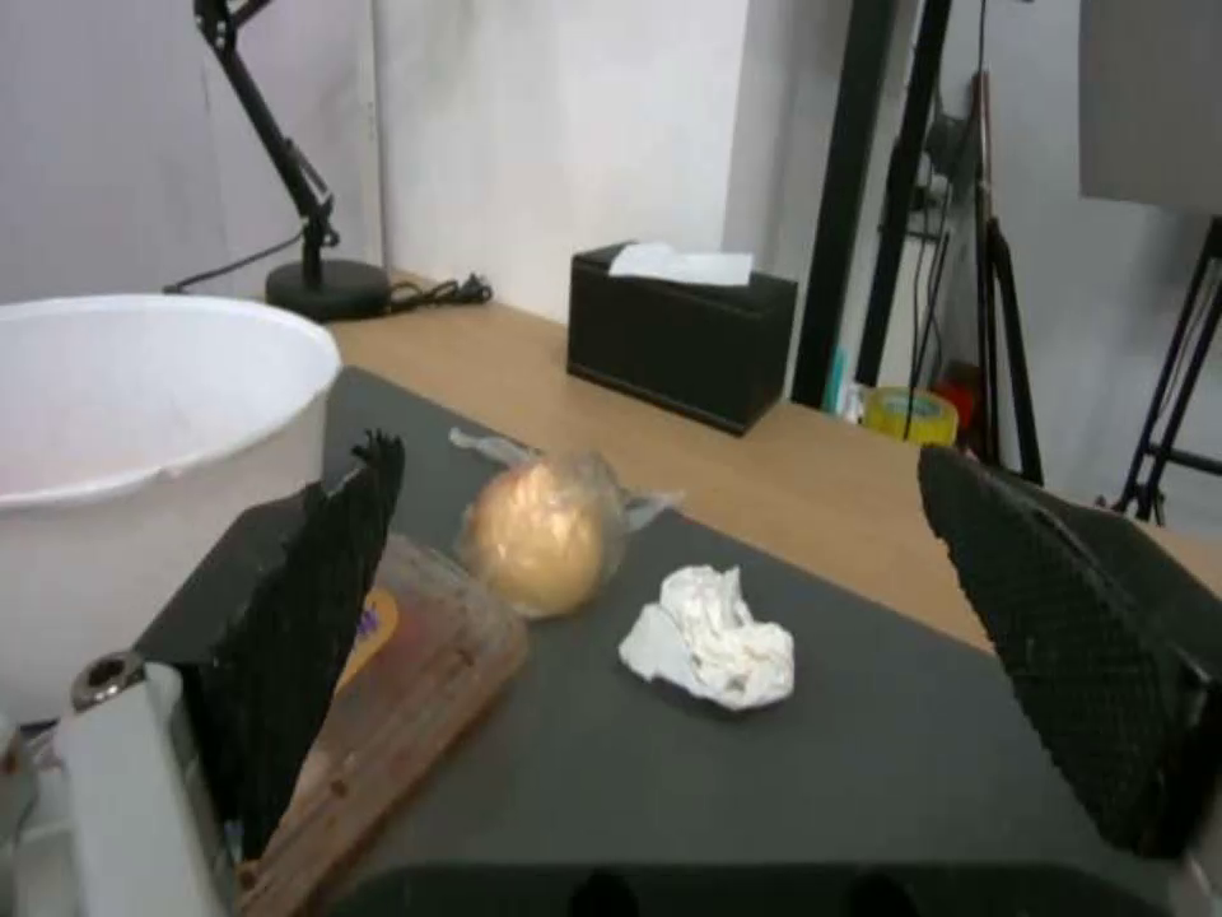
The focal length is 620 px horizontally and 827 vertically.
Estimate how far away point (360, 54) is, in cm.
84.6
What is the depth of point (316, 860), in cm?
22.2
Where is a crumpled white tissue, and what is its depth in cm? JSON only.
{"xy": [709, 636], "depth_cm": 32.1}
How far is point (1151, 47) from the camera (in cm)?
123.9
